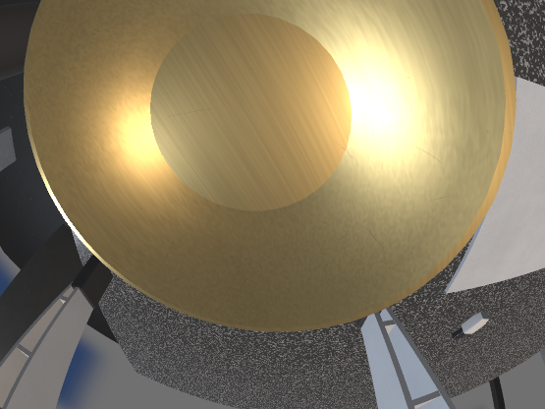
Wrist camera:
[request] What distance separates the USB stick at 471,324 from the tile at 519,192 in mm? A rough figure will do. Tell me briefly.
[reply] 112 millimetres or so.
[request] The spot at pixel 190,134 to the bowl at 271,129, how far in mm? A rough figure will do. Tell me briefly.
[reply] Close to 25 millimetres.
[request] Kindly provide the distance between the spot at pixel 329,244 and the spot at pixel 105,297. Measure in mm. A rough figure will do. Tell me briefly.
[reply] Approximately 212 millimetres.
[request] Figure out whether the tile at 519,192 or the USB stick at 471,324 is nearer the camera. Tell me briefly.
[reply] The tile is closer.
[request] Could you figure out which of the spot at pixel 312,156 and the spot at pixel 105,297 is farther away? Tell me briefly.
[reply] The spot at pixel 105,297, it's more distant.
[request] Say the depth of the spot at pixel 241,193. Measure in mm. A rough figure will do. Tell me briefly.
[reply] About 77 millimetres.
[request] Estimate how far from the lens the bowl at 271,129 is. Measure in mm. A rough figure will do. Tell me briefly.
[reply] 63 millimetres or so.
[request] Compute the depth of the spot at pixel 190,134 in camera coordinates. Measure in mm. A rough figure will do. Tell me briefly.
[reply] I'd estimate 67 millimetres.
